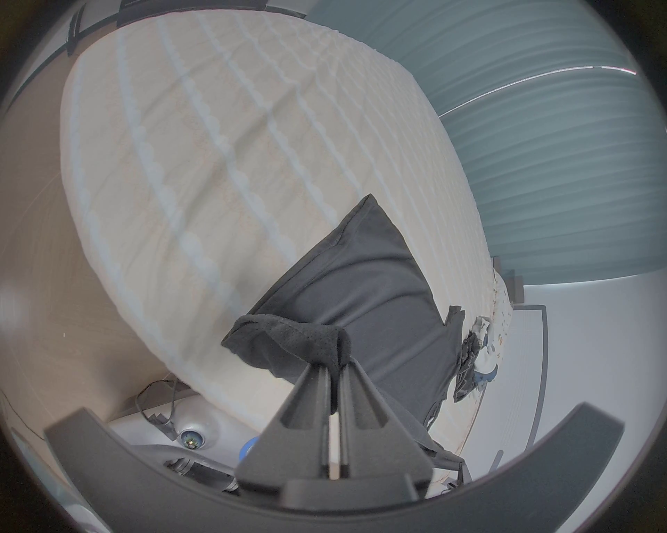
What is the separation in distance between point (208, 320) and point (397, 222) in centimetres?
33.2

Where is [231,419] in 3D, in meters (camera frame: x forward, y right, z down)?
(0.139, -0.107, 0.160)

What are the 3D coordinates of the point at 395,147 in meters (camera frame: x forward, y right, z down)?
(0.366, 0.149, -0.284)

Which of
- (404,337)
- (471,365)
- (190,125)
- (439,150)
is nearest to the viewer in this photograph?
(190,125)

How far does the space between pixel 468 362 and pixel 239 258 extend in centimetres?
75.5

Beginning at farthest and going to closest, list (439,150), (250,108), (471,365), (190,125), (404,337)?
1. (439,150)
2. (471,365)
3. (404,337)
4. (250,108)
5. (190,125)

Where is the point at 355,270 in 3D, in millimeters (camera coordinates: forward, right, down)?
(239, 30, 4)

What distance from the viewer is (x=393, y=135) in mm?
372

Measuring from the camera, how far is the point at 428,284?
38.4cm

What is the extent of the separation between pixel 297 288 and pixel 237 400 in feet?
0.441

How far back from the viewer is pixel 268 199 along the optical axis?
183mm

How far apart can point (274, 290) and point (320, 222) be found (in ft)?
0.332

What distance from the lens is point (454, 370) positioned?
0.446m

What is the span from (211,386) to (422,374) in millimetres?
399

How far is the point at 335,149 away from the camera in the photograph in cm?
24.9

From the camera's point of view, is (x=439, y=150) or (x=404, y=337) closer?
(x=404, y=337)

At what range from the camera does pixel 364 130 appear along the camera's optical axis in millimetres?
301

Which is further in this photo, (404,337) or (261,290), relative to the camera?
(404,337)

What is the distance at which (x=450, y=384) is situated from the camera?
47.9 centimetres

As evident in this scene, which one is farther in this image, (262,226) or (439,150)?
(439,150)

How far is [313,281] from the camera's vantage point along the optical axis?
7.91 inches

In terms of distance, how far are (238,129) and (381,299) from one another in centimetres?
29.4

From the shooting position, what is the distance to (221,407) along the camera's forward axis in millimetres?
133
